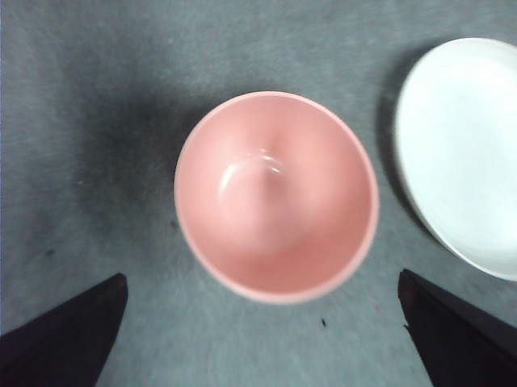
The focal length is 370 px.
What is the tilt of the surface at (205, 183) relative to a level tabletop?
Roughly 59°.
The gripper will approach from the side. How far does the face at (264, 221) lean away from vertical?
Roughly 83°.
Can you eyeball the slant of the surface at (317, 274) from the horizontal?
Roughly 65°.
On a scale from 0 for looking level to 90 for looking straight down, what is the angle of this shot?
Roughly 72°.
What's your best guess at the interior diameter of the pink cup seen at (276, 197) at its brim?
Roughly 115mm.
